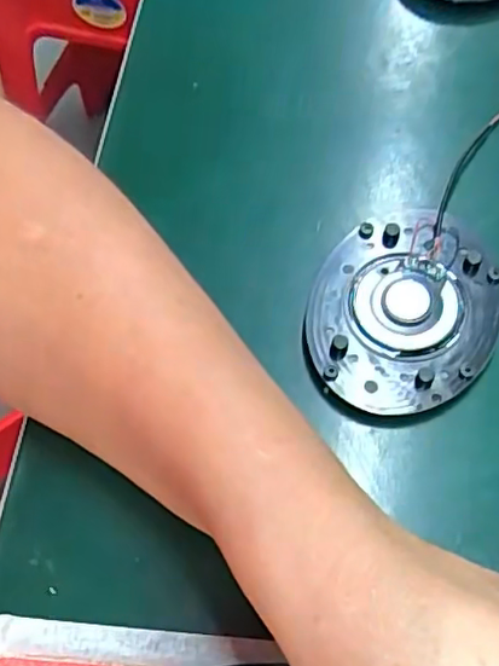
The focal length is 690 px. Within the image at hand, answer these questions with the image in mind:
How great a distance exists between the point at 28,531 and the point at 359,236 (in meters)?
0.16

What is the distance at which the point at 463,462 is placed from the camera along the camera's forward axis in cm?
23.5

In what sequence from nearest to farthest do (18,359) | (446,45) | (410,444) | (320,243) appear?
(18,359)
(410,444)
(320,243)
(446,45)

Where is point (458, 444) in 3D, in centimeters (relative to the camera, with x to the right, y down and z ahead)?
(7.3, 3.9, 23.8)

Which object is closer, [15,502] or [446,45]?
[15,502]

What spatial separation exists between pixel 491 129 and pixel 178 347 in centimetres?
19.1

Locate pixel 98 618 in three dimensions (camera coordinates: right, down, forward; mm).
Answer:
(-50, 93, 213)

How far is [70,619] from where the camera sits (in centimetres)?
21.3

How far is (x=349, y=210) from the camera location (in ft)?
0.94

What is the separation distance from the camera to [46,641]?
0.686ft

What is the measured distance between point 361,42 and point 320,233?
0.11 m

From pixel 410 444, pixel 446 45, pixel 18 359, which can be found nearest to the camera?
pixel 18 359

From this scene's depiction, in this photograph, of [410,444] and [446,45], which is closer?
[410,444]

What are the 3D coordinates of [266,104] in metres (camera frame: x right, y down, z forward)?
(0.008, -0.096, 0.329)

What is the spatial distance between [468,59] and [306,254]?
0.13 m

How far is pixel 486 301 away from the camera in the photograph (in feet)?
0.86

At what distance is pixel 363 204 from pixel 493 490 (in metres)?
0.12

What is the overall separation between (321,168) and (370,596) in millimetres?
204

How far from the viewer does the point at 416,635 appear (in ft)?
0.44

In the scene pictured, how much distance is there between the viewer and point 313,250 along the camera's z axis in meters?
0.28

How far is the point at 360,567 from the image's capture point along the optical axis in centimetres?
14.8

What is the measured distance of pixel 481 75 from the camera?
0.33 meters
